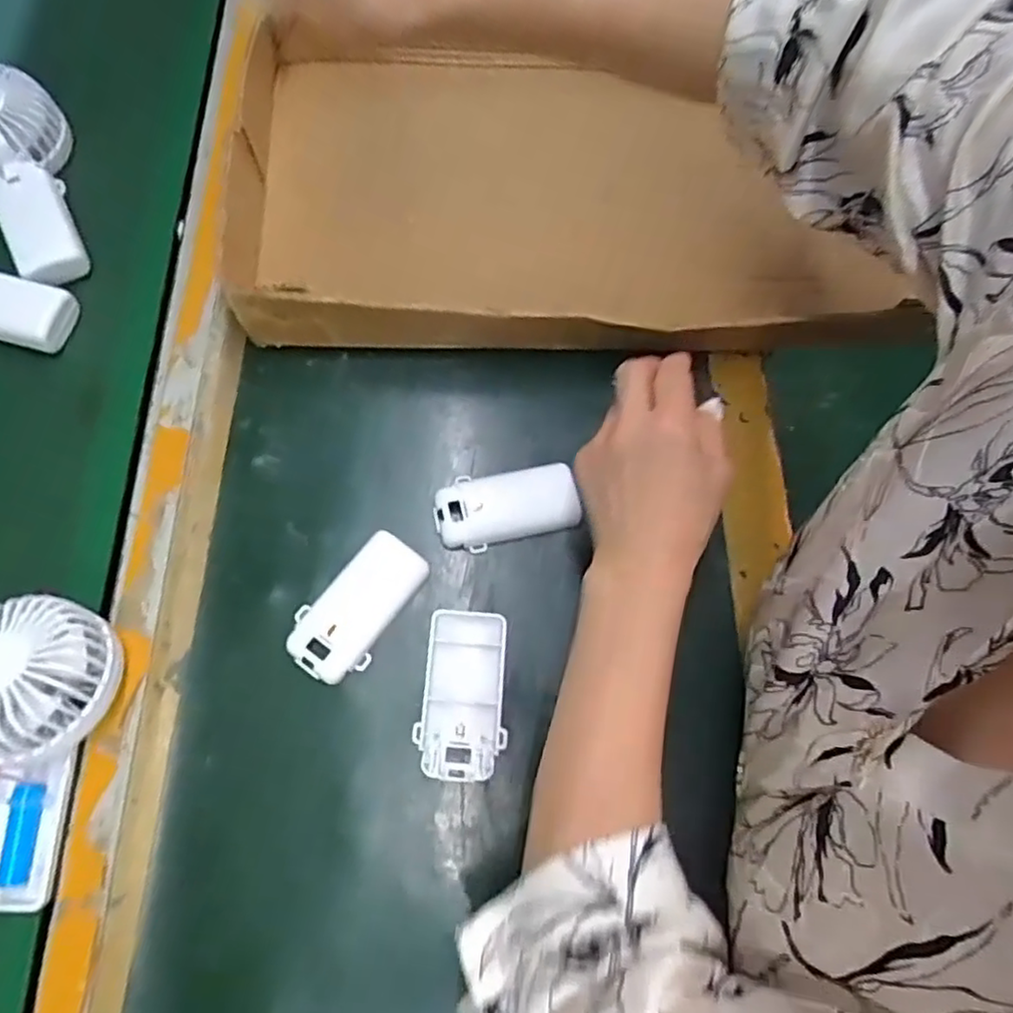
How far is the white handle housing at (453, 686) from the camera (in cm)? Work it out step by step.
Opposite edges: (468, 611), (454, 782)
Physical size ~ 10.1 cm
Size in the image = sqrt((468 - 454)**2 + (782 - 611)**2) = 172 px
Focal length ~ 660 px
Distance = focal length * physical size / size in the image = 660 * 10.1 / 172 = 38.8 cm
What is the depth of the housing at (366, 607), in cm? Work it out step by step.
Opposite edges: (404, 543), (306, 672)
Physical size ~ 9.8 cm
Size in the image = sqrt((404 - 306)**2 + (672 - 543)**2) = 162 px
Distance = focal length * physical size / size in the image = 660 * 9.8 / 162 = 39.9 cm
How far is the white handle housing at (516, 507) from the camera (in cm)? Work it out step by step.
Opposite edges: (435, 523), (577, 489)
Physical size ~ 9.5 cm
Size in the image = sqrt((577 - 435)**2 + (523 - 489)**2) = 146 px
Distance = focal length * physical size / size in the image = 660 * 9.5 / 146 = 42.9 cm
